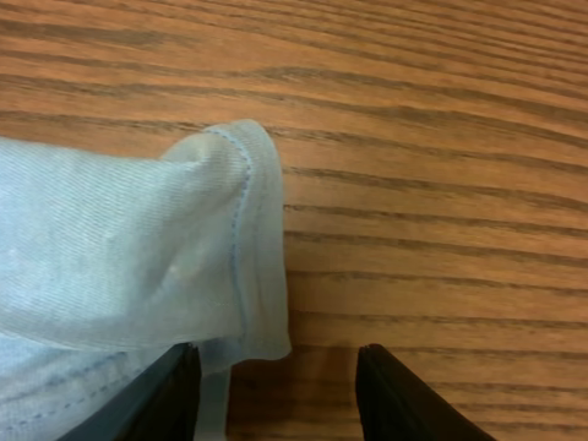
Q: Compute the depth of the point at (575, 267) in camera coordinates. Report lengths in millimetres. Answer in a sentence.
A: The point at (575, 267) is at a depth of 133 millimetres.
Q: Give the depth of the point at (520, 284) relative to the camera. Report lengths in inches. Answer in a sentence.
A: Looking through the camera, the point at (520, 284) is about 5 inches away.
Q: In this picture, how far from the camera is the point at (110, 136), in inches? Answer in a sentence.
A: In camera coordinates, the point at (110, 136) has a depth of 4 inches.
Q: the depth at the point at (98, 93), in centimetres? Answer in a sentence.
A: The depth of the point at (98, 93) is 11 centimetres.
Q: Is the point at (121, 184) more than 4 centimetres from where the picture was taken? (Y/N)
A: Y.
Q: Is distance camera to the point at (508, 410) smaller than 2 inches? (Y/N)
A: N.
